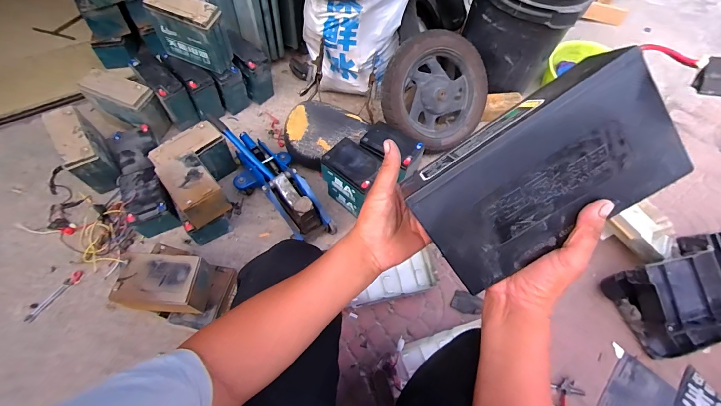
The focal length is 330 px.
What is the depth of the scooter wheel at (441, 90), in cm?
106.1
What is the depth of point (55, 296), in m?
0.82
